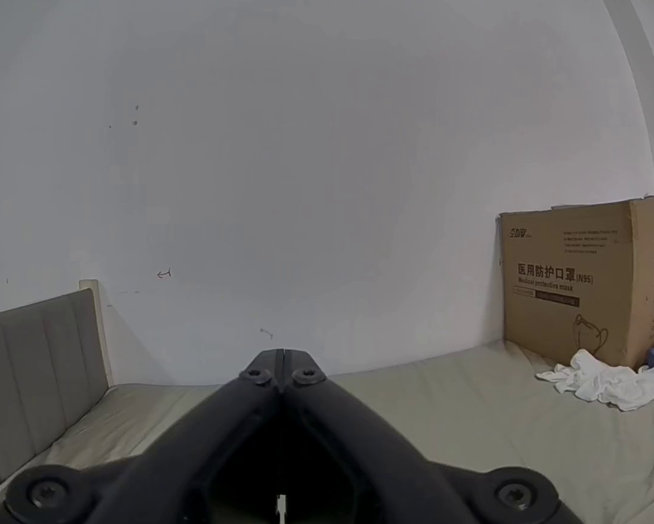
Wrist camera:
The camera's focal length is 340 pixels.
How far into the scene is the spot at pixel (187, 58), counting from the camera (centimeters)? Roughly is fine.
101 cm

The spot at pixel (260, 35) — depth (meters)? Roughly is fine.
1.04 m

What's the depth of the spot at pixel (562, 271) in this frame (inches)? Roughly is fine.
37 in

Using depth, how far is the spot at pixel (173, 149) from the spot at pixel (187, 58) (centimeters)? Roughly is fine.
36 cm

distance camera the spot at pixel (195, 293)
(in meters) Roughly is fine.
1.09 m

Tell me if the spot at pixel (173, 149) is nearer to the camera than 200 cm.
yes

